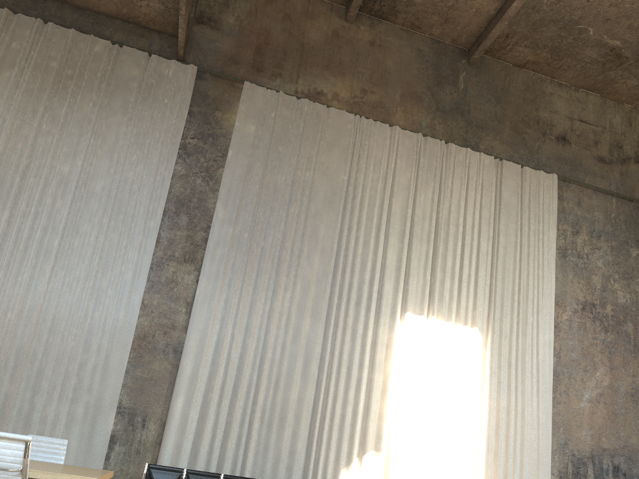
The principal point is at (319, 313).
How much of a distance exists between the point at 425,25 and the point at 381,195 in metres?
4.68

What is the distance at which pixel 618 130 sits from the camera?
1435 centimetres

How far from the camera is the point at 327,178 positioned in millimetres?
11522

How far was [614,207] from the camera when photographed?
13.7 m

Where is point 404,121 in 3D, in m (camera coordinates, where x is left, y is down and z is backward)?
(-1.96, -4.40, -12.59)

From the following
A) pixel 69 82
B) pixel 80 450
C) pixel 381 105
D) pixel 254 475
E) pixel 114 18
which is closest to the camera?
pixel 80 450

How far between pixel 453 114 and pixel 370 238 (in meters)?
4.14

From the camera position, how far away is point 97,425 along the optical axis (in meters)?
9.24

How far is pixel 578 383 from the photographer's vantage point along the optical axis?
1219 centimetres

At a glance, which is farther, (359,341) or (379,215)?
(379,215)

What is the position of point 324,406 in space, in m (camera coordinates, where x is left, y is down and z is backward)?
(-0.10, 1.76, -10.35)

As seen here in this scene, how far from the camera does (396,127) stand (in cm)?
1222

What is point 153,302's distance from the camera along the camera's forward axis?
1012cm

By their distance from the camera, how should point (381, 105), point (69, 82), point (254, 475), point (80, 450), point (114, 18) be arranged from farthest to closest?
point (381, 105) → point (114, 18) → point (69, 82) → point (254, 475) → point (80, 450)

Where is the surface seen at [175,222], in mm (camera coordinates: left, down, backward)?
(2779, -1764, -10594)

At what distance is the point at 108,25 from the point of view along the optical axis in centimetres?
1119

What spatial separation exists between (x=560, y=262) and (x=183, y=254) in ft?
28.1

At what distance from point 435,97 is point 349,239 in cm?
450

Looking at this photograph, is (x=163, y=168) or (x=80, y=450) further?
(x=163, y=168)

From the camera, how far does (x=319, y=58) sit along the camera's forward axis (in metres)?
12.4

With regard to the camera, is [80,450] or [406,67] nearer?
[80,450]

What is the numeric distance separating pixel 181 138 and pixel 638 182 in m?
11.4

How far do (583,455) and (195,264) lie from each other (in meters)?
9.09
